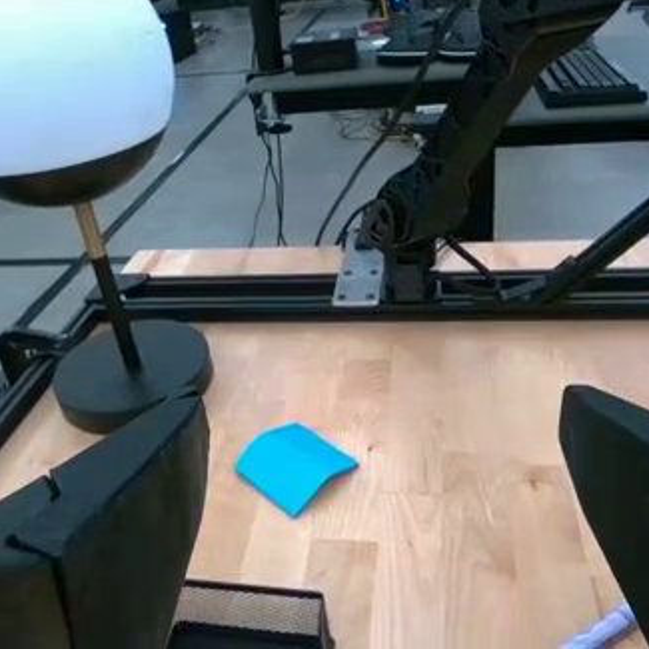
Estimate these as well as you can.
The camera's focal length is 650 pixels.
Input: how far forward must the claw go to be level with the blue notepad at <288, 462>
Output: Looks like 14.2 inches.
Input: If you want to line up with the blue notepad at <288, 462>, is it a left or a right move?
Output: My answer: left.
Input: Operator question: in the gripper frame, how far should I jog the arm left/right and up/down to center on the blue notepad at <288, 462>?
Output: It's 1.6 inches to the left and 10.1 inches down in the gripper's frame.
